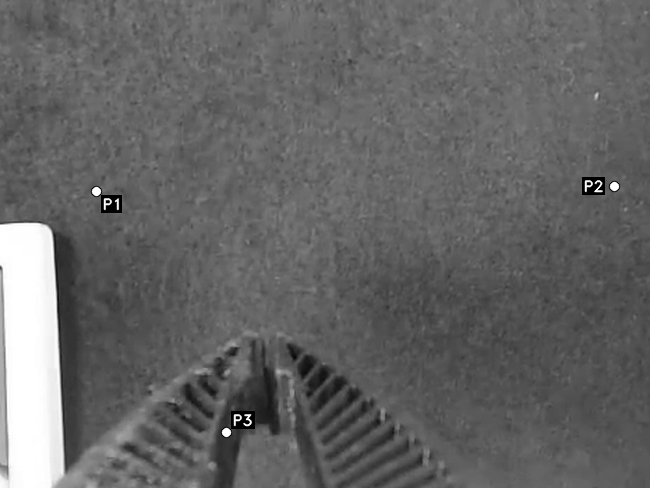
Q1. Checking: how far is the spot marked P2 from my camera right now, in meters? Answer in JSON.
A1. {"value_m": 0.17}

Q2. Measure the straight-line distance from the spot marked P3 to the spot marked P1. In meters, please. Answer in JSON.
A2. {"value_m": 0.09}

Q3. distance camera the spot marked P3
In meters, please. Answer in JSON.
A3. {"value_m": 0.10}

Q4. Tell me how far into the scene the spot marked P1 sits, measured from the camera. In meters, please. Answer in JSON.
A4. {"value_m": 0.17}

